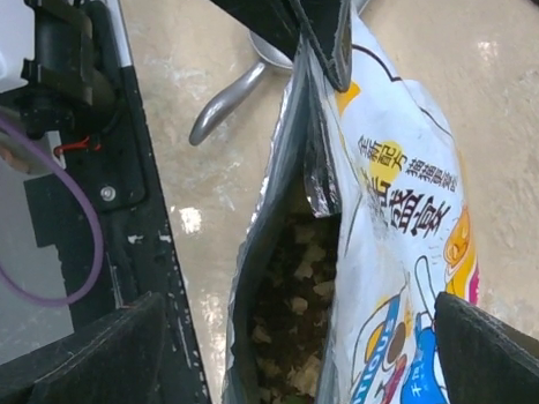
you're the gripper. is the grey metal scoop at (x=254, y=74) less than 70cm from your fingertips? (Y/N) Y
